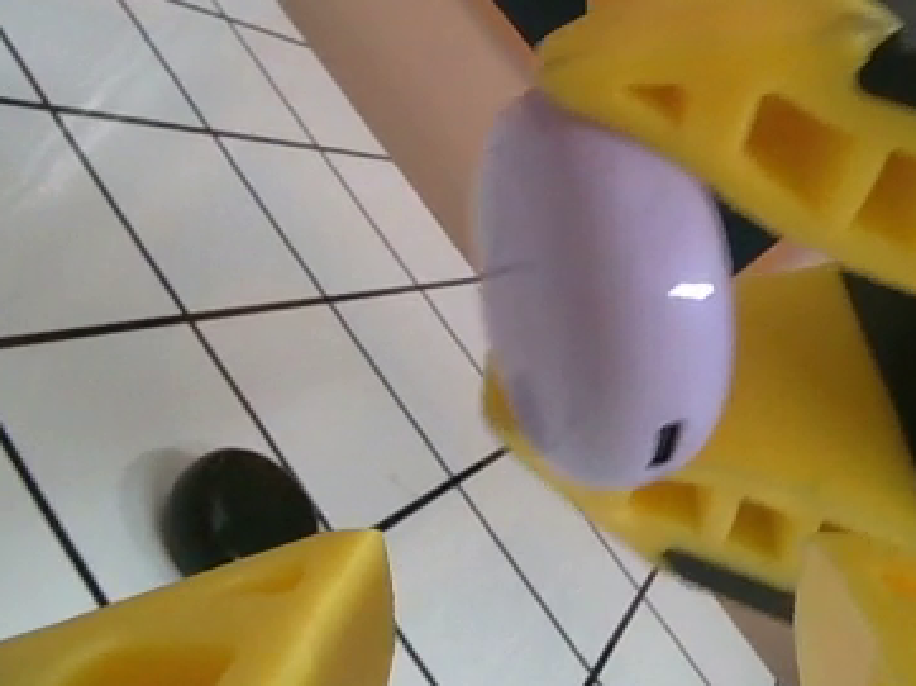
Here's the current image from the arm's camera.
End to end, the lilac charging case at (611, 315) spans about 4.0 cm.
